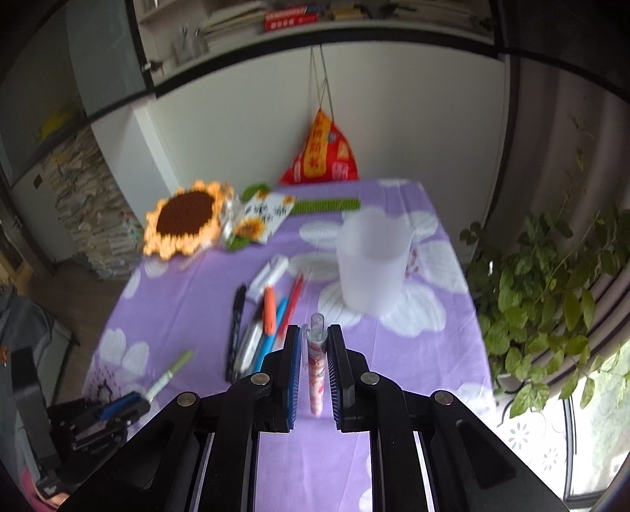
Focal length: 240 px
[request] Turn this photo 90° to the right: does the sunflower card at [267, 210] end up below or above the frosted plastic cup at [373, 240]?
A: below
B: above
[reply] B
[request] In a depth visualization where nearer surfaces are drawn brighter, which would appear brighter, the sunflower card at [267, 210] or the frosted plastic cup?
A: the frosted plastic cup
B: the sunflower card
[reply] A
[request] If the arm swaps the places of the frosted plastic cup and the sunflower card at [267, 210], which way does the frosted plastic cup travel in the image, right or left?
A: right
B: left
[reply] B
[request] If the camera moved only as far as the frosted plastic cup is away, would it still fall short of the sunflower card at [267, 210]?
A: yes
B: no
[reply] A
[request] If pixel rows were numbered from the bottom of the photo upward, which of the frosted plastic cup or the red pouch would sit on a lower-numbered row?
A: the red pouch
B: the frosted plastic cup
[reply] B
